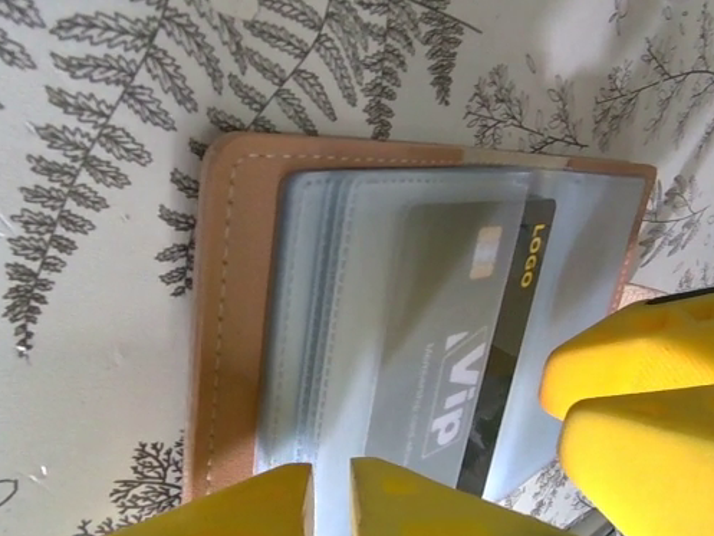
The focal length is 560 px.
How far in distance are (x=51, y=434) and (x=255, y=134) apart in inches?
2.01

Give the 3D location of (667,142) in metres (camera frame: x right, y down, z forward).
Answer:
(0.109, -0.044, 0.204)

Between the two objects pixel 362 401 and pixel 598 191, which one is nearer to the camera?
pixel 362 401

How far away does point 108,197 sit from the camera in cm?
7.1

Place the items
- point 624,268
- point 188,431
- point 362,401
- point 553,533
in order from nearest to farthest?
point 553,533, point 188,431, point 362,401, point 624,268

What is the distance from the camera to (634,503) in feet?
0.336

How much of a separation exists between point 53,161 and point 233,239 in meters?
0.025

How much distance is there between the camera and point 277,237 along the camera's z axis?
3.32 inches

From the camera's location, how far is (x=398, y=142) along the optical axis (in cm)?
10.1

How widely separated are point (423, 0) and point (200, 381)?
7.6cm

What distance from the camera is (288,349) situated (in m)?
0.091

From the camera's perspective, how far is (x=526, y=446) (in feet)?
0.584

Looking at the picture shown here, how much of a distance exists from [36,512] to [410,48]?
0.097 metres

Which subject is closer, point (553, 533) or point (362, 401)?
point (553, 533)

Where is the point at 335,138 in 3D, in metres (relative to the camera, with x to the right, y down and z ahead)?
(-0.004, -0.020, 0.089)

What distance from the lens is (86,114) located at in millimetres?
67

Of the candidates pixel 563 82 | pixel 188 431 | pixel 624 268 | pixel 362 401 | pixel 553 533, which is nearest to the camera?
pixel 553 533

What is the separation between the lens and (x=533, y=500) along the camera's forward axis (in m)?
0.222

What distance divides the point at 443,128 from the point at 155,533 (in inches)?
3.50

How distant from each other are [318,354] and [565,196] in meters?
0.081

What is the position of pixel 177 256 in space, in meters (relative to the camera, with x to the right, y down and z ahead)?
(-0.027, -0.002, 0.081)

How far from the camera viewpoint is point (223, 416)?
89mm
